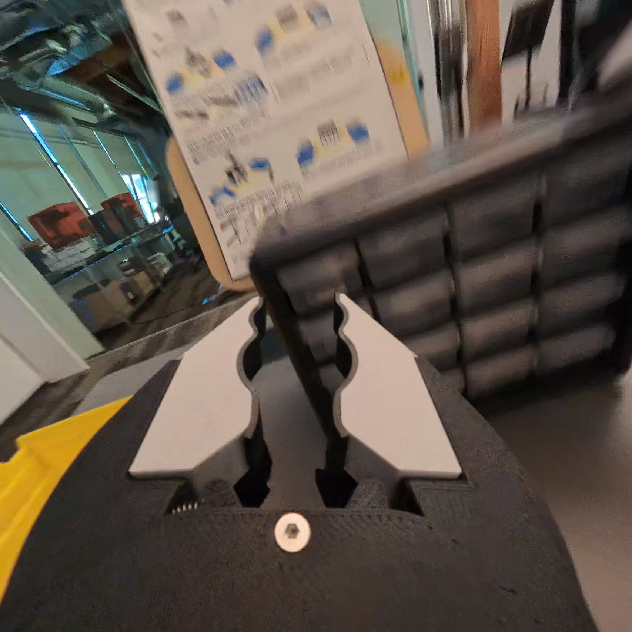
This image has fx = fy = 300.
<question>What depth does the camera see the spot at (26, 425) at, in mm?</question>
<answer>2167 mm</answer>
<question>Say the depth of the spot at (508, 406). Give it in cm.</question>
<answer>28.1 cm</answer>
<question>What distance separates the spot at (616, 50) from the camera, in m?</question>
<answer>0.181 m</answer>
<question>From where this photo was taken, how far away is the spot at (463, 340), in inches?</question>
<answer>9.7 in</answer>
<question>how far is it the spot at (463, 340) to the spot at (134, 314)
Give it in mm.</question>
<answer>4436 mm</answer>
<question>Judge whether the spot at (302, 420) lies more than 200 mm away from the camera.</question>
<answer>yes</answer>
